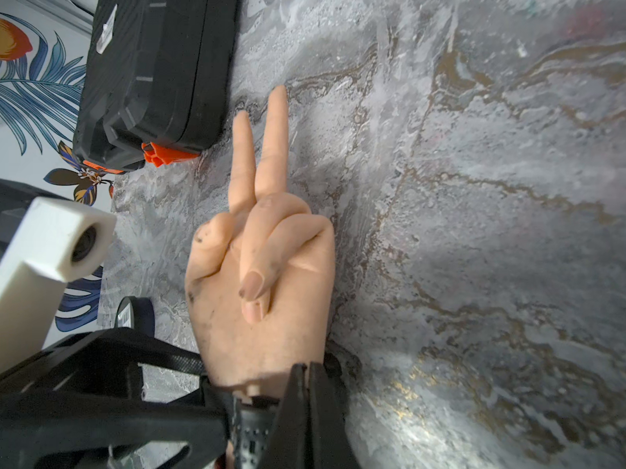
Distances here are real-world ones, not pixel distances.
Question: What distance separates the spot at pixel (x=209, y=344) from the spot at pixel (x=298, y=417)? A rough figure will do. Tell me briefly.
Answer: It comes to 9 cm.

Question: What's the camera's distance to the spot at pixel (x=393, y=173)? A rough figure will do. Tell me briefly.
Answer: The depth is 14 cm.

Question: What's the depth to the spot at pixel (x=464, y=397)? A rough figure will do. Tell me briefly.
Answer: Somewhere near 11 cm.

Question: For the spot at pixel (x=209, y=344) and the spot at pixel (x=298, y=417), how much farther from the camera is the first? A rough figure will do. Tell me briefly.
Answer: Just about 7 cm.

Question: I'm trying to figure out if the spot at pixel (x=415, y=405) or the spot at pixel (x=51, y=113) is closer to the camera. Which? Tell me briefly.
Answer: The spot at pixel (x=415, y=405), I think.

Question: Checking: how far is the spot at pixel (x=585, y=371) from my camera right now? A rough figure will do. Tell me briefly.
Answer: It's 9 cm away.

